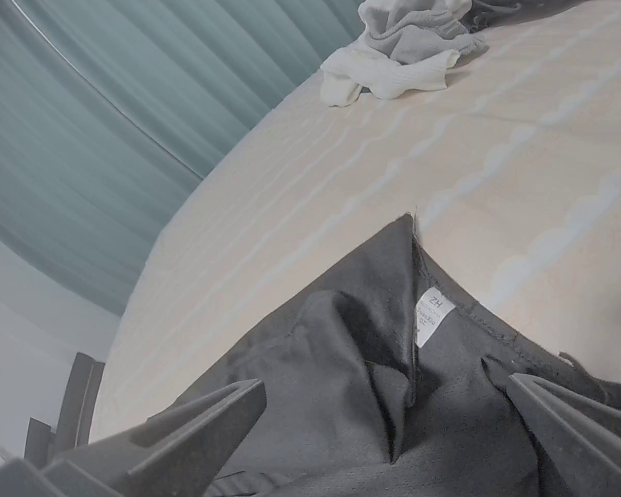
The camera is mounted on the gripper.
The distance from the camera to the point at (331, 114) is 0.47 meters.
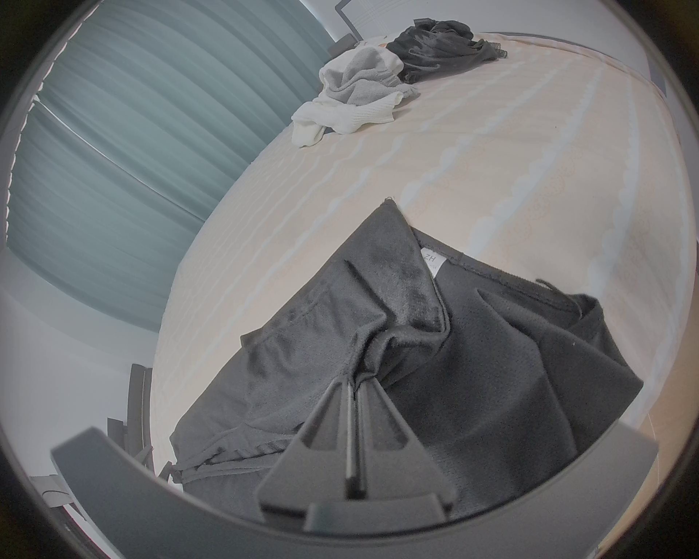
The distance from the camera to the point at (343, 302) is 0.14 meters.
